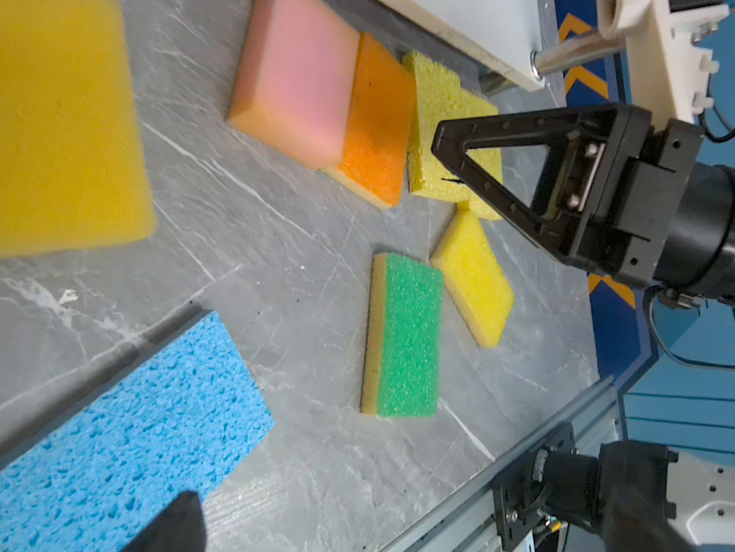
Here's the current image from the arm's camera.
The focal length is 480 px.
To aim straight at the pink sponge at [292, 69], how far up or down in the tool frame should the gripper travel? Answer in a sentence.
You need 45 millimetres up.
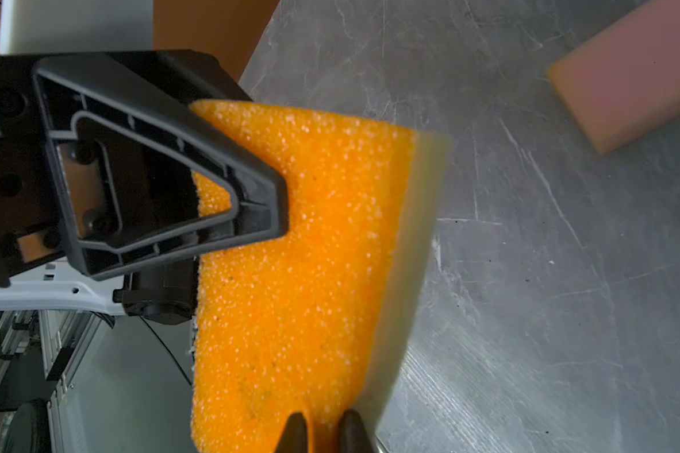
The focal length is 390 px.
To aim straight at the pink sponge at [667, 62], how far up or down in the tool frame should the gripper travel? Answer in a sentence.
You need 55 millimetres up.
